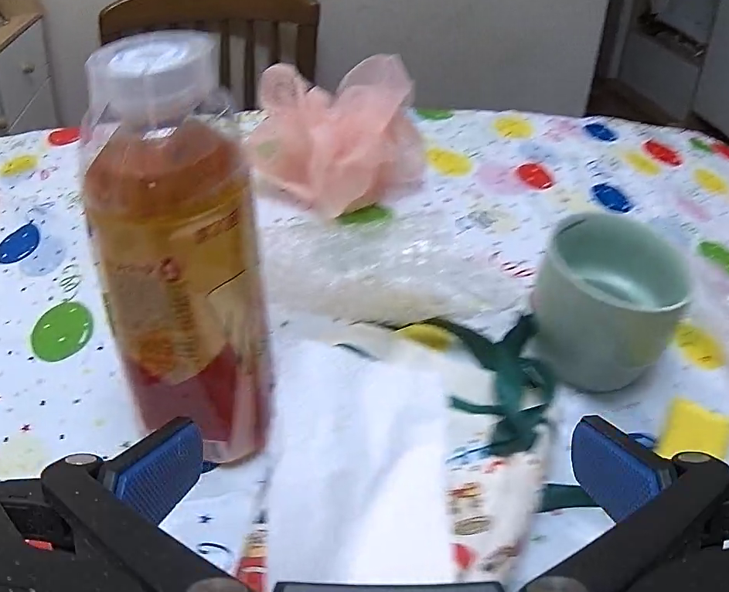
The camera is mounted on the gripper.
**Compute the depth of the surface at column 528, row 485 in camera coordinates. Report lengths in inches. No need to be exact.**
approx. 9 in

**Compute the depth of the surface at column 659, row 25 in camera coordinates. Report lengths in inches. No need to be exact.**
approx. 99 in

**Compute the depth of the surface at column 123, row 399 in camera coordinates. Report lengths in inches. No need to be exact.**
approx. 11 in

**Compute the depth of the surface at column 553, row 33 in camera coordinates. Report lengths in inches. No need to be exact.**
approx. 48 in

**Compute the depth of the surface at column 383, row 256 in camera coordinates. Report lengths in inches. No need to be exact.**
approx. 15 in

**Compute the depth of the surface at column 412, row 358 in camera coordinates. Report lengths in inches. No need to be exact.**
approx. 11 in

